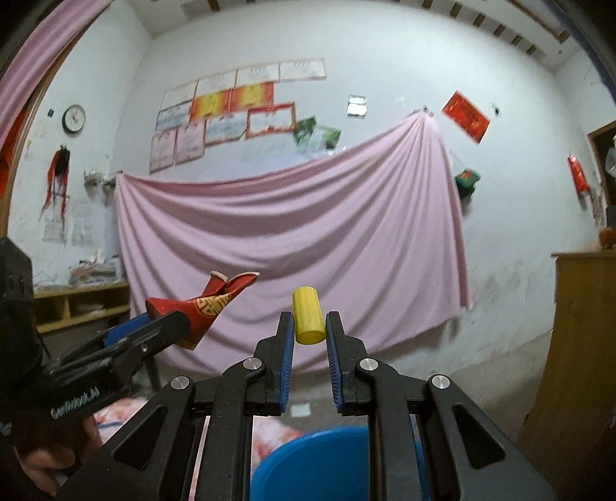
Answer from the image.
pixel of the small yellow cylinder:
(308, 320)
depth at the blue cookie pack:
Blue cookie pack not found.
